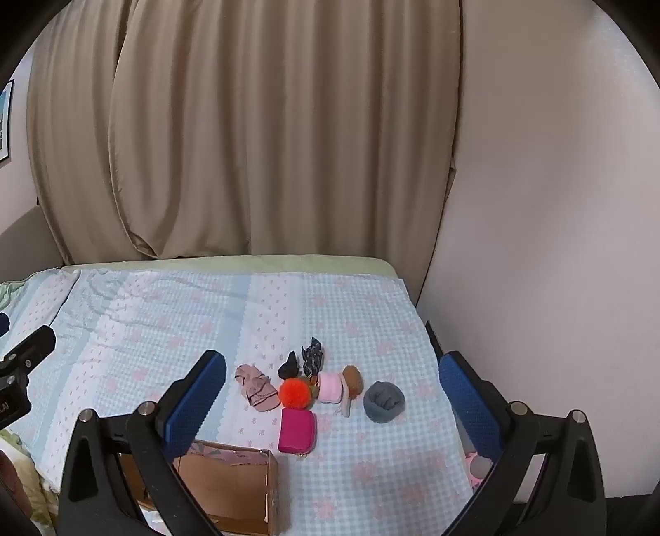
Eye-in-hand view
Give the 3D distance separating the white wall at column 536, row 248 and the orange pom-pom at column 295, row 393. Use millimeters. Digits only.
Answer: 629
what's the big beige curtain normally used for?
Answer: It's used to cover a window and block light or give privacy.
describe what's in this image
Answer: Black gripper arms with blue pads reach over a bed with a pale blue checked cover, where a cluster of small colourful soft items lies near an open cardboard box, with a beige curtain behind.
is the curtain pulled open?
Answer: No, it's closed.
